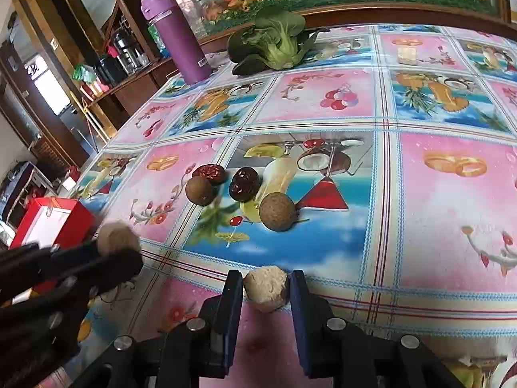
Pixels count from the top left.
Input: If you packed items into a bag while scanning the picture left to right, would the purple bottle seen at (x=178, y=32) go in after the brown round fruit seen at (x=278, y=214)?
a. no b. yes
Output: a
Input: So that the arms' paths don't cross, which object should the left-hand arm in the image handle, the brown round fruit seen at (x=278, y=214) or the purple bottle seen at (x=178, y=32)?
a. the brown round fruit b. the purple bottle
Output: b
Input: Suppose a radar at the camera lens pinged once. Would the echo off the brown round fruit seen at (x=278, y=214) arrive before the echo off the purple bottle seen at (x=178, y=32)?
a. no b. yes
Output: b
